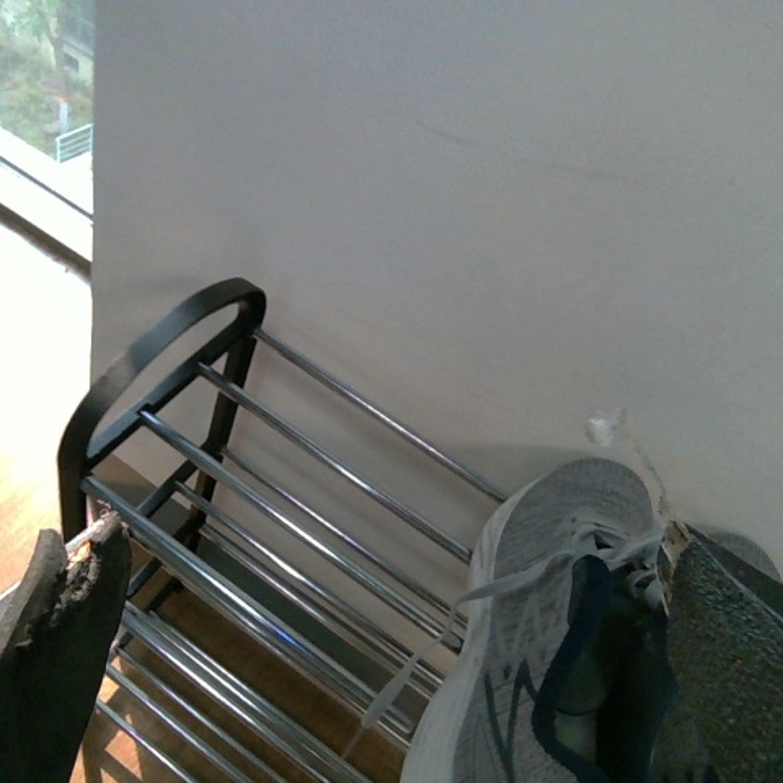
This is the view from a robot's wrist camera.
Should you shift left or right to be lined up with the shoe at pixel (488, 721)?
right
Forward gap along the gripper's axis between gripper tips and the shoe at pixel (488, 721)? [metres]
~0.099 m
